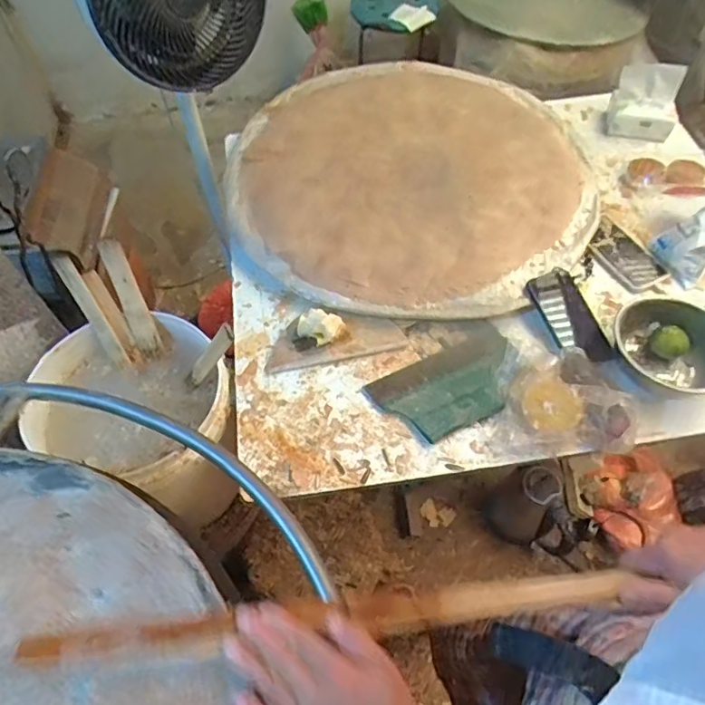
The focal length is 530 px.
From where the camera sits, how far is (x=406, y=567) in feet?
4.187

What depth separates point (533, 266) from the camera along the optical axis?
861 mm

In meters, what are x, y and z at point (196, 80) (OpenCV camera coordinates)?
(-0.272, -0.475, 0.925)

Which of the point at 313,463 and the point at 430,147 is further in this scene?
the point at 430,147

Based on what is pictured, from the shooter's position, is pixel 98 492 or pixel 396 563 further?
pixel 396 563

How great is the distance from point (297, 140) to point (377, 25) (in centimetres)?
136.1

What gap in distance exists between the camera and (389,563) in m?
1.276

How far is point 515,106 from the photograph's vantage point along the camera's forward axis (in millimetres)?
1067

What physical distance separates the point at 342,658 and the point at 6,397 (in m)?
0.472

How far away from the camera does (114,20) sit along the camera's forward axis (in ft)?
2.598

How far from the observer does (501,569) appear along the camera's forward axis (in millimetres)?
1269

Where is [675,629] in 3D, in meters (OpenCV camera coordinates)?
(0.161, 0.138, 0.265)

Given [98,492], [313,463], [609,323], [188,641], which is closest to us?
[188,641]

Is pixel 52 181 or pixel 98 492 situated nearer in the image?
pixel 98 492

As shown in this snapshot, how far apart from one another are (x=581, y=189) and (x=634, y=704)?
0.865 metres

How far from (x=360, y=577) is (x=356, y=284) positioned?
0.581 meters

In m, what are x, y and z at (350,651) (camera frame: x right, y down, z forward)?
(-0.002, 0.227, 0.403)

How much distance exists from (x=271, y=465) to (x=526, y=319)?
0.449 metres

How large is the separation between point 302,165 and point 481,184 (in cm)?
33.8

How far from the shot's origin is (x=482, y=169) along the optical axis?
3.182ft

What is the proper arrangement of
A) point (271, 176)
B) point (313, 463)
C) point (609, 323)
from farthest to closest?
point (271, 176)
point (609, 323)
point (313, 463)

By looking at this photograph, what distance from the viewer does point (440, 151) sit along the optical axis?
1001 mm

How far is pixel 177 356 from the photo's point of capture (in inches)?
34.01
